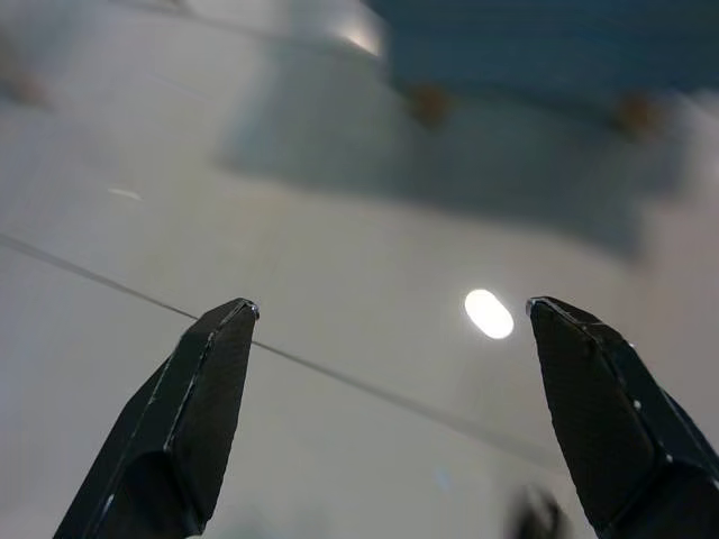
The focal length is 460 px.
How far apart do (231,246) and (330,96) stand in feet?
1.23

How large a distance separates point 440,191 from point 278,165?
13.13 inches

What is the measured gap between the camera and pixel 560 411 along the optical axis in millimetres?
96

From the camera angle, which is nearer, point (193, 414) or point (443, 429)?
point (193, 414)

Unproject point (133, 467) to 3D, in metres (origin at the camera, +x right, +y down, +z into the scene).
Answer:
(-0.032, 0.028, 0.065)

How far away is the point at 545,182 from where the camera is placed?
0.88 meters

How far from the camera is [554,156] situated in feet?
2.91

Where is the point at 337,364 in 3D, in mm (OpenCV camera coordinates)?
(-43, 175, 833)

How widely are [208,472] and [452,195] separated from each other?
0.85 meters

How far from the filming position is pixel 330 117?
3.161ft

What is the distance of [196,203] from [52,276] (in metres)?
0.34

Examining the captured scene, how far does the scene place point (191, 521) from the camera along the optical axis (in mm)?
77

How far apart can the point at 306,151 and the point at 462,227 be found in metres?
0.35

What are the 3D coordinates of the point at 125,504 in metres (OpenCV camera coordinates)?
(-0.033, 0.033, 0.064)

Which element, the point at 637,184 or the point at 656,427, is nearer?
the point at 656,427

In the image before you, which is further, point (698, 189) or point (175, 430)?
point (698, 189)

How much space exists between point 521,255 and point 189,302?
2.083 ft

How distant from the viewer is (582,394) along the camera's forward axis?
3.40 inches

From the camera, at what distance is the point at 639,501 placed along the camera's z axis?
70 millimetres

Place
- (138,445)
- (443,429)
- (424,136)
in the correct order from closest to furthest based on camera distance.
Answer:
(138,445), (443,429), (424,136)

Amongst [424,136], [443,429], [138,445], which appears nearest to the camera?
[138,445]

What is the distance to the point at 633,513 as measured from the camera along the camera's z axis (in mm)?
71

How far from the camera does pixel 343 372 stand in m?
0.83
